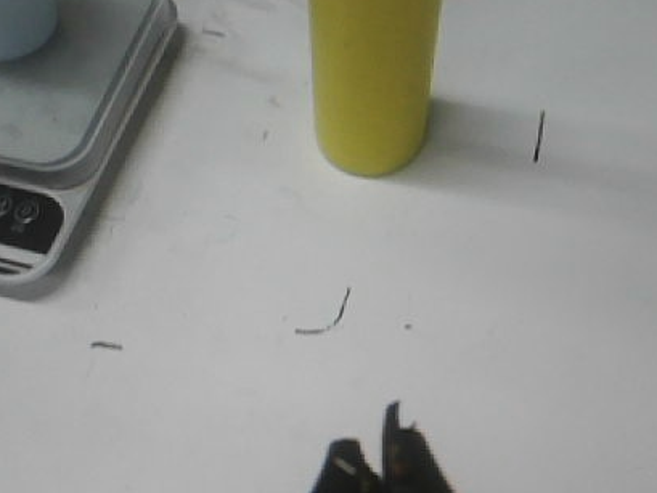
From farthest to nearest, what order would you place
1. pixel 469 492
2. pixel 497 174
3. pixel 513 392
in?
pixel 497 174
pixel 513 392
pixel 469 492

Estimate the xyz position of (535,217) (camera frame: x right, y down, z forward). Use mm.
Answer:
(114, -16, 431)

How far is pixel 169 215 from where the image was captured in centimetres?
43.2

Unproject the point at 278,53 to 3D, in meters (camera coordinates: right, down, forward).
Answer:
(-0.030, -0.118, 0.495)

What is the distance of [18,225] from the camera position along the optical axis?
1.327 ft

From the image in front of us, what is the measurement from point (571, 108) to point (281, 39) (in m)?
0.18

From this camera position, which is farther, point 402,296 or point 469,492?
point 402,296

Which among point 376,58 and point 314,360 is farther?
point 314,360

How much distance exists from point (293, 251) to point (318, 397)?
8.4cm

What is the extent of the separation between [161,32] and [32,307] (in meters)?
0.17

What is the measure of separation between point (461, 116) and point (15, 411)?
28.9 cm

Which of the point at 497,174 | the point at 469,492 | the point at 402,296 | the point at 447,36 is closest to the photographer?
the point at 469,492

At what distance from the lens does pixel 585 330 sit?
0.39 meters

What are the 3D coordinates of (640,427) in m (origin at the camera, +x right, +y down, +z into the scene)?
(0.147, 0.085, 0.365)

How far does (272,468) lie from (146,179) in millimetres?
178

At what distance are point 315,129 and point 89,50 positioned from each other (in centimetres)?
12.9

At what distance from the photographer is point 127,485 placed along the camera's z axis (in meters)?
0.36

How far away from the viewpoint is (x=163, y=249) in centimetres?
42.1

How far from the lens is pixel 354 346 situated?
0.39 metres

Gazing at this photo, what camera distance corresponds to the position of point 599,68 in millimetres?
489

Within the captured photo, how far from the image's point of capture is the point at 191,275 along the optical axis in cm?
41.3

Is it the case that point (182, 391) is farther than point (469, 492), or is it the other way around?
point (182, 391)

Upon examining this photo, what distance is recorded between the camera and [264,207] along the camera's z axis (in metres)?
0.43
